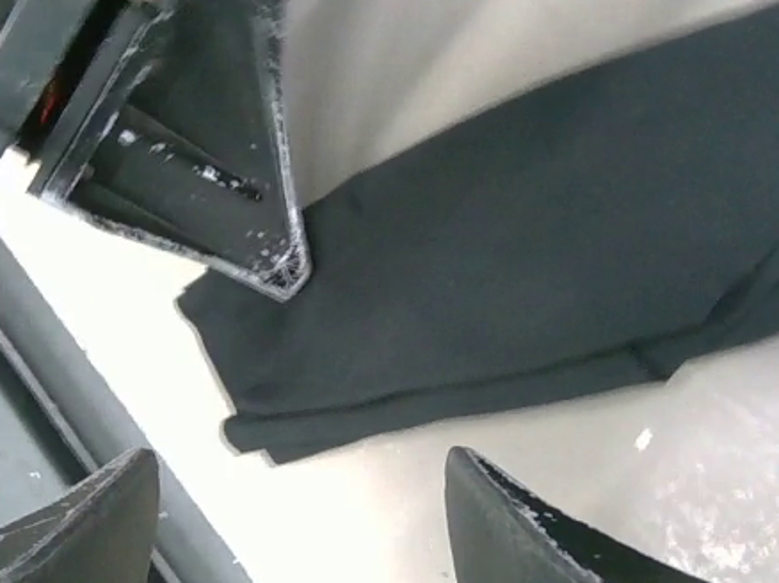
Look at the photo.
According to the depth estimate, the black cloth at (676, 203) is 7.0 in from the camera.
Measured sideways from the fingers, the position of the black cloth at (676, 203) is 3.8 in right.
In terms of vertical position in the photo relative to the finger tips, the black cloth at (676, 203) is further up.
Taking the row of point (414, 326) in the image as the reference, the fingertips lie below it.
